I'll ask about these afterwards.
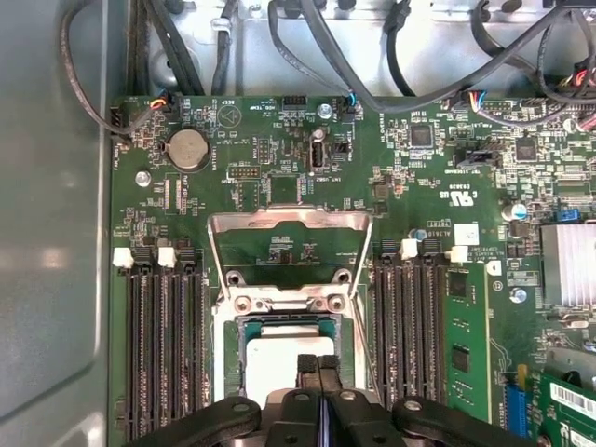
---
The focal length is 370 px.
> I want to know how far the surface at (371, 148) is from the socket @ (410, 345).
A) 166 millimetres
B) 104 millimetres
B) 104 millimetres
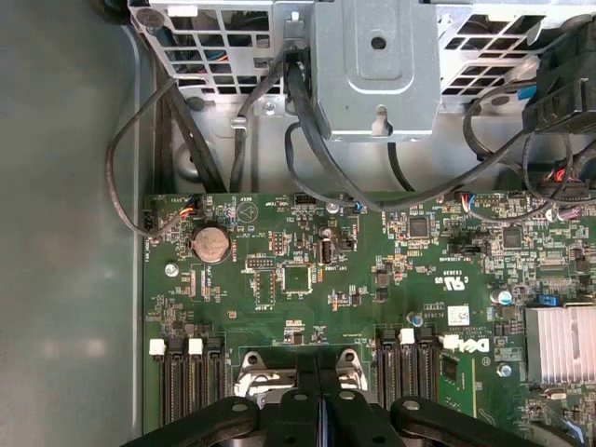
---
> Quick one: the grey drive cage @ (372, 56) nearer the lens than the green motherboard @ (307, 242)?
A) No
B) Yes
B) Yes
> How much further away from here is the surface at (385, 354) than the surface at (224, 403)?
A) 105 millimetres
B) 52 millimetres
A) 105 millimetres
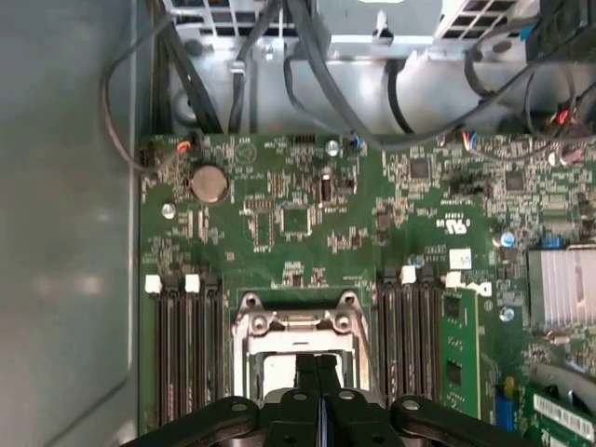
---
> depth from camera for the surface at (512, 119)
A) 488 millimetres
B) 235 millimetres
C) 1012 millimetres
B) 235 millimetres
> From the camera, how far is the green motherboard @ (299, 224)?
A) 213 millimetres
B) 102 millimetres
A) 213 millimetres
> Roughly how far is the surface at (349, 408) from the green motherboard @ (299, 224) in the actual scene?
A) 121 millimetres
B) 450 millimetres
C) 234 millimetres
A) 121 millimetres
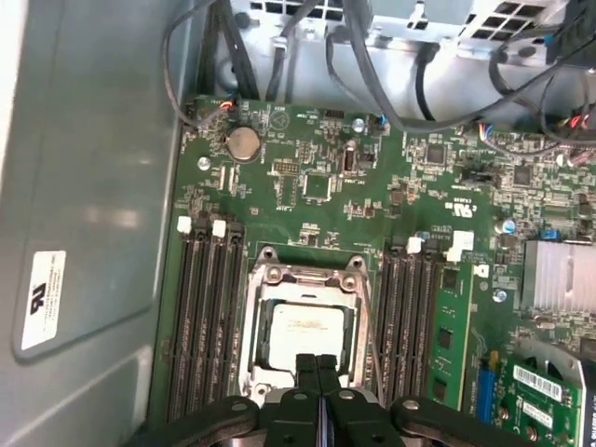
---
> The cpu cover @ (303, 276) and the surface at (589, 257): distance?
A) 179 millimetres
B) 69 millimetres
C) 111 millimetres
A) 179 millimetres
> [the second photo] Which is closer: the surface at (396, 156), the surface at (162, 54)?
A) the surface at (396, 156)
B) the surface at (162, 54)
B) the surface at (162, 54)
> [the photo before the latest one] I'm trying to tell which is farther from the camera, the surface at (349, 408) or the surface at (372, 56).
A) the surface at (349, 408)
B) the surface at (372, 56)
B) the surface at (372, 56)
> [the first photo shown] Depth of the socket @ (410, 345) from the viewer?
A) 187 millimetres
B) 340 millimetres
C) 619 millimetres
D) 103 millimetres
A) 187 millimetres
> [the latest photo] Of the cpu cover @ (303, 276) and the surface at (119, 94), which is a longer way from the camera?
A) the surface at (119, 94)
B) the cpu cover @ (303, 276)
B) the cpu cover @ (303, 276)
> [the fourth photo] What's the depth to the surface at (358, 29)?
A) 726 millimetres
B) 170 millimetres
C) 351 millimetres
B) 170 millimetres
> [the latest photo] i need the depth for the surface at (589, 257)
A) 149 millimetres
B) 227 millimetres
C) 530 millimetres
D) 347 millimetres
B) 227 millimetres
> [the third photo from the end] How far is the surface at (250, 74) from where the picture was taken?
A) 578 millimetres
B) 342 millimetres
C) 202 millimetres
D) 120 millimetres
C) 202 millimetres
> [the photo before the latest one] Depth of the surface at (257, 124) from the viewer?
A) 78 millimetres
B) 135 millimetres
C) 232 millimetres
C) 232 millimetres
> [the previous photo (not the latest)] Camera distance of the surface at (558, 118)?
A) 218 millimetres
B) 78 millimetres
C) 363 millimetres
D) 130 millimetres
A) 218 millimetres
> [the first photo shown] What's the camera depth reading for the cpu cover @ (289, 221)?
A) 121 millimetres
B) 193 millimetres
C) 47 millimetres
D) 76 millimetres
B) 193 millimetres
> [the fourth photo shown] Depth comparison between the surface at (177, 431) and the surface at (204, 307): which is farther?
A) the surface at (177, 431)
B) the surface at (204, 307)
B) the surface at (204, 307)
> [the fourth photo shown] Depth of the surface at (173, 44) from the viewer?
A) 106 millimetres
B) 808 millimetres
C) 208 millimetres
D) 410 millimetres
C) 208 millimetres
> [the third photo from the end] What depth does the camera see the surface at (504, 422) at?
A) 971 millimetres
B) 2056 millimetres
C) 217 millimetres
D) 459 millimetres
C) 217 millimetres
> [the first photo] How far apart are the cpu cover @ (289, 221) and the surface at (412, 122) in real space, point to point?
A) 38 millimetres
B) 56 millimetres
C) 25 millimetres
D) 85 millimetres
D) 85 millimetres
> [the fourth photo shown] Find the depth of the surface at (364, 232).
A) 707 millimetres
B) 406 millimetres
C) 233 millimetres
C) 233 millimetres
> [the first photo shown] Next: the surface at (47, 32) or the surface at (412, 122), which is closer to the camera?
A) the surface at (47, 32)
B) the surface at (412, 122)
A) the surface at (47, 32)
